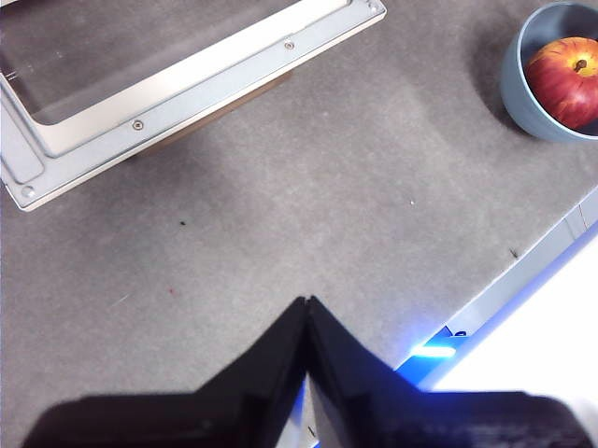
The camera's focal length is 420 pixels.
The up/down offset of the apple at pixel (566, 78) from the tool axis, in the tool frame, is 6.1 centimetres up.
